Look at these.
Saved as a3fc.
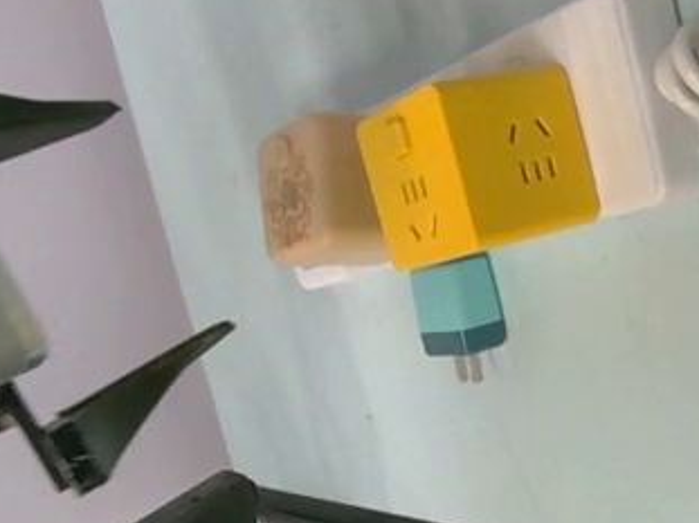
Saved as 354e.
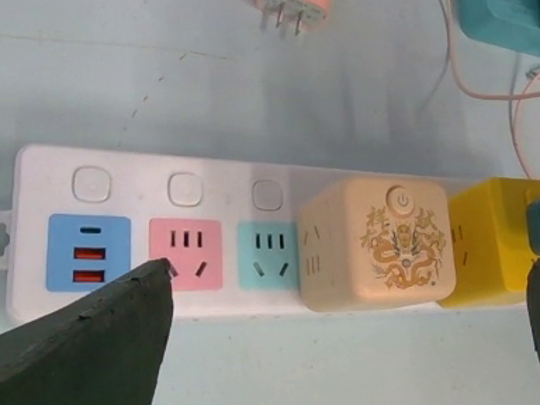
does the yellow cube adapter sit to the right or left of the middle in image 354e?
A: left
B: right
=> B
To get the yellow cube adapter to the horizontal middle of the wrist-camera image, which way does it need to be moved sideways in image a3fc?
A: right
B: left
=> B
